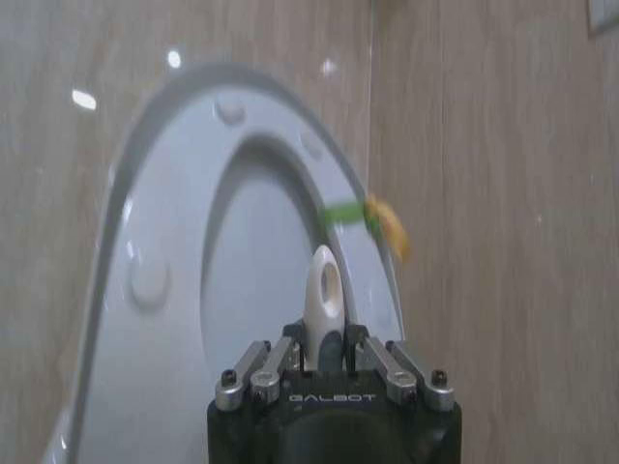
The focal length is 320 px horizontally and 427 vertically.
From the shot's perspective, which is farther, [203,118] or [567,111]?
[567,111]

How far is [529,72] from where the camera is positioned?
0.65 meters

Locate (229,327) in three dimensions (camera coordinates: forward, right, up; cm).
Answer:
(37.9, -9.6, -8.3)

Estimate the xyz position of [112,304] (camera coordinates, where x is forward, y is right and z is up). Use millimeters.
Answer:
(243, -152, -40)

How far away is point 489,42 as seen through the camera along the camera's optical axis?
731mm

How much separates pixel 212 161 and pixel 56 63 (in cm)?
37.9

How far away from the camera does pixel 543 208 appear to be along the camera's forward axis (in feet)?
1.96

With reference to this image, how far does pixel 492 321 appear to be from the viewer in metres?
0.64

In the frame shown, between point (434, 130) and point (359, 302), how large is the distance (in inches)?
21.44

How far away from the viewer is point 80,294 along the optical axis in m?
0.52

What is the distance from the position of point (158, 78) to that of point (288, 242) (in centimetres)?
41.1

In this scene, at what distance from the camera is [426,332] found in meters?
0.76

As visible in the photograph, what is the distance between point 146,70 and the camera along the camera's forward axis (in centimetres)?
63.0

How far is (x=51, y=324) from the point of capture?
48.7cm

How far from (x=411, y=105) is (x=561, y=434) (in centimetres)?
65.9

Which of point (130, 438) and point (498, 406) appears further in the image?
point (498, 406)

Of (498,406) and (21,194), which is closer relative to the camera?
(21,194)
